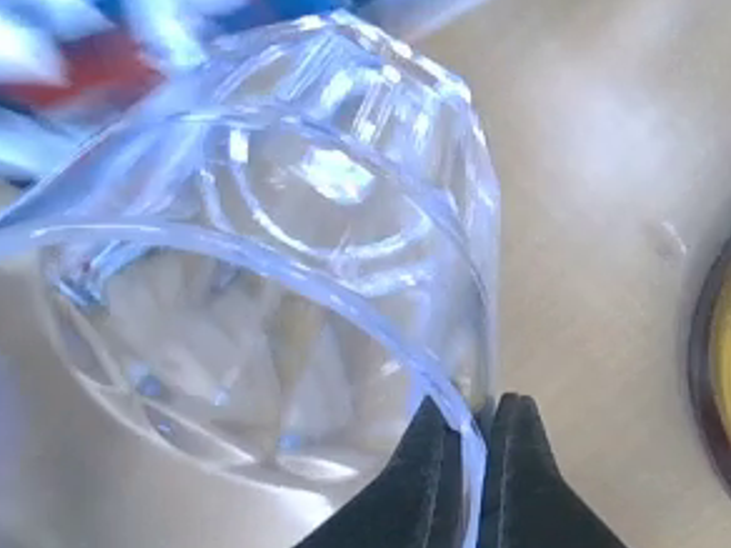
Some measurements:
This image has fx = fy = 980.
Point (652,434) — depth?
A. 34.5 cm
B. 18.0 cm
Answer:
A
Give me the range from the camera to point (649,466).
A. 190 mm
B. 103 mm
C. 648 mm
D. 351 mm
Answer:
D
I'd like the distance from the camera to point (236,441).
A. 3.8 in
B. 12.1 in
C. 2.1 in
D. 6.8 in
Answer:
D
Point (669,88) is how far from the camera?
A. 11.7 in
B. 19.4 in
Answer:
A
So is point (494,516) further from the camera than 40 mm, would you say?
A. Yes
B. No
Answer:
A
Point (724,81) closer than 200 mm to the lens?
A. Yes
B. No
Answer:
B
